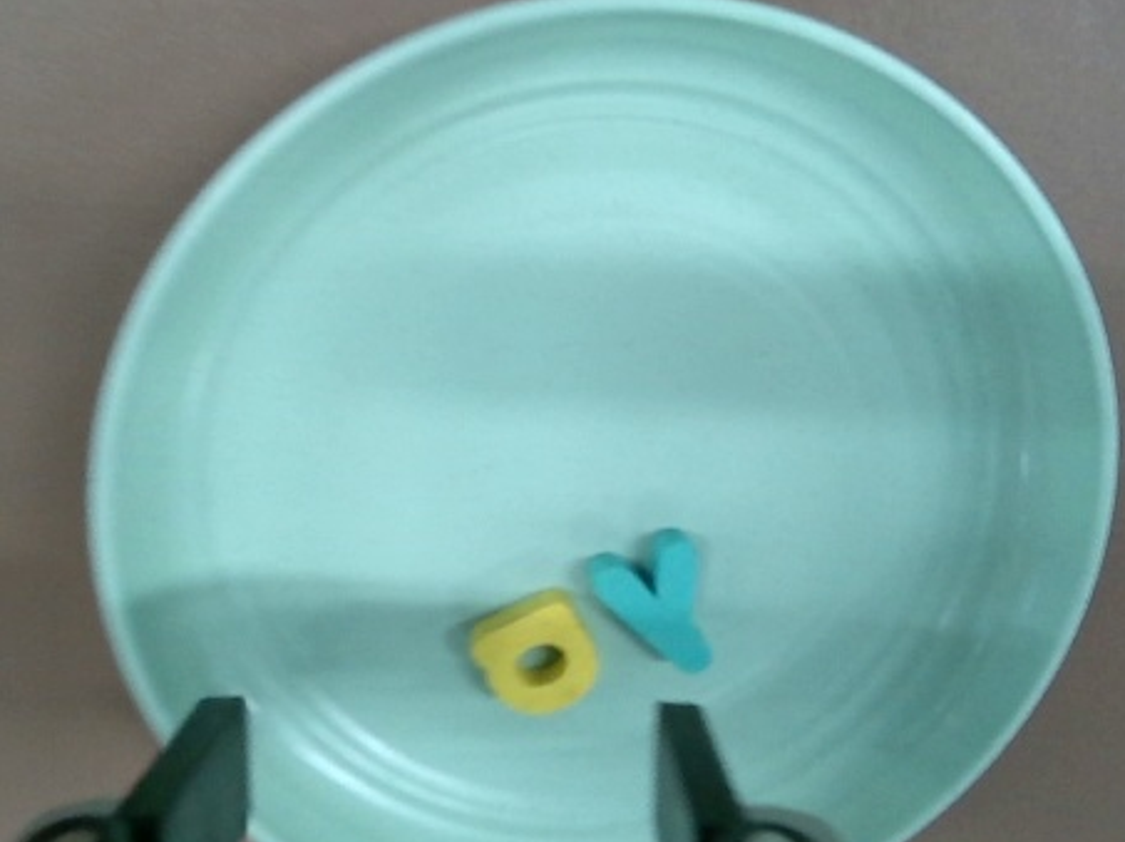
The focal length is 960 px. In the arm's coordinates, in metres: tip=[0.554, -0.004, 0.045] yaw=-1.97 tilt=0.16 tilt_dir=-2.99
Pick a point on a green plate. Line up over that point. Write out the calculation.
Green plate: at (343, 244)
Spot straight below the gripper: (450, 617)
Offset right in the image ≈ -0.018 m
Offset up in the image ≈ 0.081 m
Image right, in the arm's axes = (cos(yaw), sin(yaw)) = (cos(-1.97), sin(-1.97)) = (-0.389, -0.921)
Image up, in the arm's axes = (-sin(yaw), cos(yaw)) = (0.921, -0.389)
Move = offset right · image right + offset up · image up = -0.018 · (-0.389, -0.921) + 0.081 · (0.921, -0.389) = (0.082, -0.015) m
Goal = tip + move = (0.554, -0.004) + (0.082, -0.015) = (0.636, -0.019) m
Length of the move = √(0.082² + (-0.015)²) = 0.083 m
Already lined up (within 0.02 m)? 0.083 ≥ 0.02, so no
